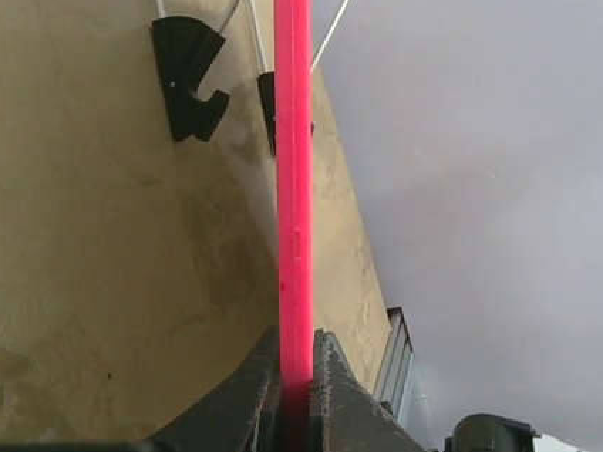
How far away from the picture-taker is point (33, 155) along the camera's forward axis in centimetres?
23.3

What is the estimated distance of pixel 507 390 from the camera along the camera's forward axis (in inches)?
30.69

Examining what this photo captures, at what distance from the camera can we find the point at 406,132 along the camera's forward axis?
0.70 metres

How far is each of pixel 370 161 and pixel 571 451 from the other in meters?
0.41

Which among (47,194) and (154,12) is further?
(154,12)

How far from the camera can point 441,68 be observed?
0.66 metres

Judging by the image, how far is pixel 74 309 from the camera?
235 millimetres

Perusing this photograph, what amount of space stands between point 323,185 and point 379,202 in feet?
0.56

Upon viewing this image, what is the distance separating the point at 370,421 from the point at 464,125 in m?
0.64

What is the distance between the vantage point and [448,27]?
647mm

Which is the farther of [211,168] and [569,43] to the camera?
[569,43]

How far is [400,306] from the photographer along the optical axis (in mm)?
785

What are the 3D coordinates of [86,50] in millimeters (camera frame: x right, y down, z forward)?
(-104, -85, 278)

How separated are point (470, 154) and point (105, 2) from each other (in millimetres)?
498

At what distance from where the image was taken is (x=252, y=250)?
1.315ft

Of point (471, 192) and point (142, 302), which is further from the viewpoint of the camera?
point (471, 192)

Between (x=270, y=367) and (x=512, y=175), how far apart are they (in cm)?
63.7

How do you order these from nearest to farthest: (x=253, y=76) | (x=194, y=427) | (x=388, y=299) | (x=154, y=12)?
(x=194, y=427)
(x=154, y=12)
(x=253, y=76)
(x=388, y=299)

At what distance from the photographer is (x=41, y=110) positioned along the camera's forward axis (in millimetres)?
243

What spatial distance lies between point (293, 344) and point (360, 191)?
64.3 cm

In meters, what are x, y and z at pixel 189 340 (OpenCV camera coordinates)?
(-0.061, 0.063, 0.307)

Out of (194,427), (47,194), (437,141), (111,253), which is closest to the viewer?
(194,427)

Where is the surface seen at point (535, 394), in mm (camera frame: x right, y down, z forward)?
(337, 243, 768)
